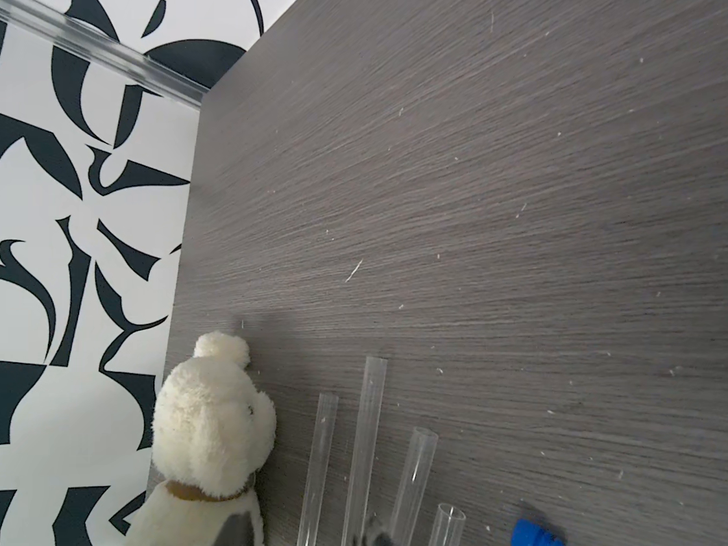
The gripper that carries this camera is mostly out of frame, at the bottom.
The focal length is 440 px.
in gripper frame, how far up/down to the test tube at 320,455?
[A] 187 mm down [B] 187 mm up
A

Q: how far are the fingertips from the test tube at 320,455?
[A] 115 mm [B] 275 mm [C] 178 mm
B

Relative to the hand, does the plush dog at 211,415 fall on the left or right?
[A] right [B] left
B

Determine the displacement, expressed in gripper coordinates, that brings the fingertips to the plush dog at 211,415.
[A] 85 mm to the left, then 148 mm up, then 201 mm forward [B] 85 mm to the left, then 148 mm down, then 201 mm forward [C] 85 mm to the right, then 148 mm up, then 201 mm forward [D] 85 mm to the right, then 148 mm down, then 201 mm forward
B

